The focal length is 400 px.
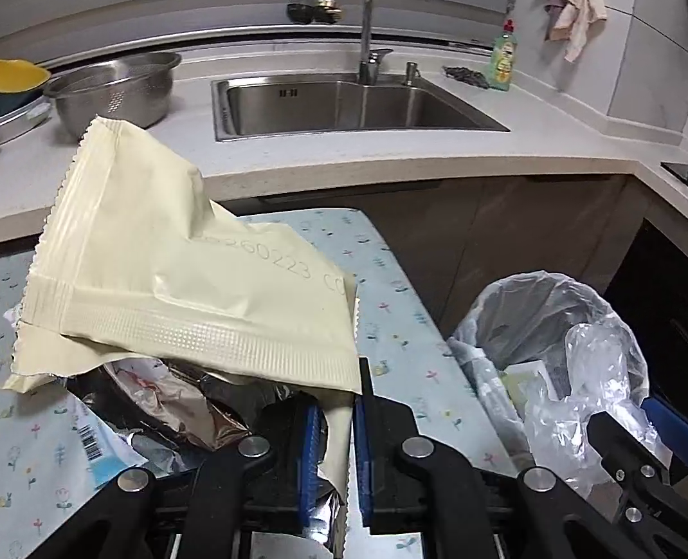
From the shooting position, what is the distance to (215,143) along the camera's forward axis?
56.0 centimetres

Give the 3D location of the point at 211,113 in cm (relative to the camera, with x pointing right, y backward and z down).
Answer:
(-24.7, -66.2, -30.8)

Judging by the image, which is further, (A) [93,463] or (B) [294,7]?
(B) [294,7]

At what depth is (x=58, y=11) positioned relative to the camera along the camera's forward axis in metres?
0.627

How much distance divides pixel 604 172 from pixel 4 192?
117.3 cm

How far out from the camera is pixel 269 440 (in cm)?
8.0

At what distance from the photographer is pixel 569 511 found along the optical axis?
5.3 centimetres

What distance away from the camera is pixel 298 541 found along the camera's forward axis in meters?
0.239

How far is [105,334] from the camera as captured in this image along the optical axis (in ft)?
0.250

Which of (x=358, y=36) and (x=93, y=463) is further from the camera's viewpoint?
(x=358, y=36)

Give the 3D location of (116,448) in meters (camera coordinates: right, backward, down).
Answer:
(-0.171, -0.244, 0.130)

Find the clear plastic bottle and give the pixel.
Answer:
(586, 377)

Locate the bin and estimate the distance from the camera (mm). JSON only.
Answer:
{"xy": [508, 313], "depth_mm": 506}

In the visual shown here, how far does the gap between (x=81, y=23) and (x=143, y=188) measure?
1.047 metres

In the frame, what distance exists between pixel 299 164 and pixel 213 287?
0.458m

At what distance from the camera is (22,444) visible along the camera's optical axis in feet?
0.830

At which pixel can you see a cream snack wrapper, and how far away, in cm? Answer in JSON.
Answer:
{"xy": [187, 274], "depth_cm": 9.0}

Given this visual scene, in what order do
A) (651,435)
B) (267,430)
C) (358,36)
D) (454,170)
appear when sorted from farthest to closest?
(358,36), (454,170), (651,435), (267,430)

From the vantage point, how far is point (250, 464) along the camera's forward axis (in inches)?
2.77

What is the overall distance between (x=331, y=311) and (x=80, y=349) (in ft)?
0.208
